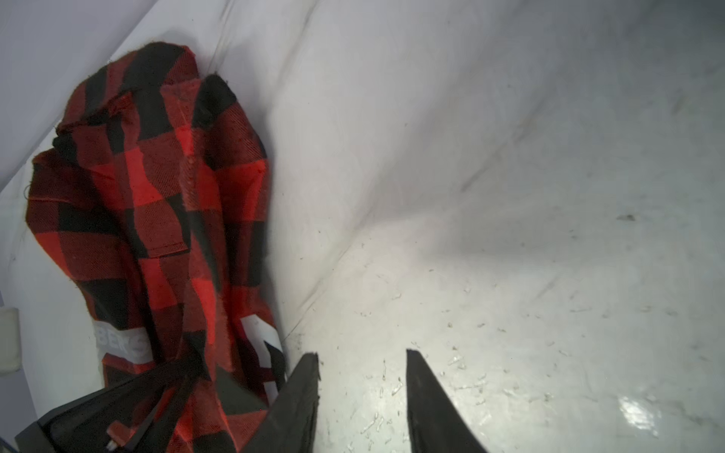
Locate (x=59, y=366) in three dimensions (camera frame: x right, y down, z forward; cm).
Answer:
(-41.9, 19.1, 35.4)

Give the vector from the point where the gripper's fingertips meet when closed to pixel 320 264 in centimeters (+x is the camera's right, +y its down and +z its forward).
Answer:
(-2.2, -2.6, 6.0)

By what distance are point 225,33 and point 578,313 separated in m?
0.239

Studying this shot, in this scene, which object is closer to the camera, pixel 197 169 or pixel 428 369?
pixel 428 369

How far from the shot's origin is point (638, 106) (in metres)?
0.090

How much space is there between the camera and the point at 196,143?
14.0cm

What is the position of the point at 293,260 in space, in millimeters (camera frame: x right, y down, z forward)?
(-42, 23, 162)

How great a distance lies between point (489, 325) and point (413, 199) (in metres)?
0.066

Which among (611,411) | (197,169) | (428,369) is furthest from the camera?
(197,169)

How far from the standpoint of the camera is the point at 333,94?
13.8cm

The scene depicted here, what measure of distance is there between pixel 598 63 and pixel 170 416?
30.3 centimetres

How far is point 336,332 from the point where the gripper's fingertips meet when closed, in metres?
0.063

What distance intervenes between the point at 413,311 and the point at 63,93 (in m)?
0.408

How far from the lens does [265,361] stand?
16.6 centimetres

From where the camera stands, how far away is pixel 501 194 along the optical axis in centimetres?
11.1

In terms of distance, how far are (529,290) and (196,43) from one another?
0.802 feet

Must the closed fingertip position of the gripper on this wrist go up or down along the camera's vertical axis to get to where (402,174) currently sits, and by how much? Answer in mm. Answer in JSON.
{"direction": "up", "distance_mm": 72}

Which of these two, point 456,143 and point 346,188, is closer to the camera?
point 456,143

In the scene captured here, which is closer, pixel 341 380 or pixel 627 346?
pixel 627 346

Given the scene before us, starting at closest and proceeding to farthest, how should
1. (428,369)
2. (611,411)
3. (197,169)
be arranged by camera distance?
(428,369) → (611,411) → (197,169)

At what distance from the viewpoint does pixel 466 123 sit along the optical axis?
0.113m

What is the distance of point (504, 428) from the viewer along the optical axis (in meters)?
0.122

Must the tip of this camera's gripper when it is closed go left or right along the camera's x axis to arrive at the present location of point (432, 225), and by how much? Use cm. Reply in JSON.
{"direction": "right", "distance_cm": 3.7}

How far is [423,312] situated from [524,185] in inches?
2.86

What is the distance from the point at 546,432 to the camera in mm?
115

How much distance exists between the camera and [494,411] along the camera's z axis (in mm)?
123

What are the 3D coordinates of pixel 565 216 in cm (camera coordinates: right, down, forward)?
(8.4, -0.2, 10.3)
